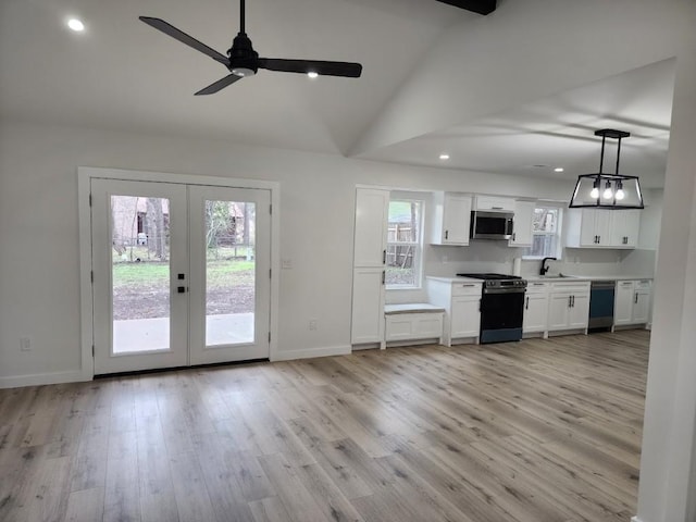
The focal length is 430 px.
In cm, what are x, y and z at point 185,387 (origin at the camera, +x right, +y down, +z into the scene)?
(-158, 123, 420)

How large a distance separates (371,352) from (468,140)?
115 inches

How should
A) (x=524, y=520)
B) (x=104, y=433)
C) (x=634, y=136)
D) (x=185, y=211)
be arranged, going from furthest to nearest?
(x=185, y=211)
(x=634, y=136)
(x=104, y=433)
(x=524, y=520)

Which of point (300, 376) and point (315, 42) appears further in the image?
point (300, 376)

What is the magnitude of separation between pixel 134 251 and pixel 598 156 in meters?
5.07

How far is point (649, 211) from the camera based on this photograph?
7.79 meters

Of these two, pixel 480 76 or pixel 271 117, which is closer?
pixel 480 76

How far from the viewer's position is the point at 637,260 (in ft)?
26.3

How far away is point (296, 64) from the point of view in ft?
7.50

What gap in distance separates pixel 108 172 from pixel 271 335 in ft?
7.98

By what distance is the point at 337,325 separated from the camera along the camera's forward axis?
5.49 metres

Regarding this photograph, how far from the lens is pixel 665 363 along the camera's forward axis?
6.79 ft

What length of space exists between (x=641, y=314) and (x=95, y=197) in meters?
8.46

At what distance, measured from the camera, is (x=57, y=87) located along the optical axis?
11.9 feet

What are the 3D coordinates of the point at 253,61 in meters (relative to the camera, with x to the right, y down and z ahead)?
(-0.47, -0.99, 2.14)

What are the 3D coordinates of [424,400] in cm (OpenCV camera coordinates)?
(72, 131, 404)

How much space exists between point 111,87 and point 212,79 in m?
0.86

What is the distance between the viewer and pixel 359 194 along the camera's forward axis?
5480 mm

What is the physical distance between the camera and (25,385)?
13.5 ft

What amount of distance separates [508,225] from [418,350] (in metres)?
2.44

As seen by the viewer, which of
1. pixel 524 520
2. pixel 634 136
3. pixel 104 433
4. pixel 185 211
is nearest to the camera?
pixel 524 520

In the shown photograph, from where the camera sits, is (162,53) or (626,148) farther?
(626,148)

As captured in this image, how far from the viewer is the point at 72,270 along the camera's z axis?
4207mm
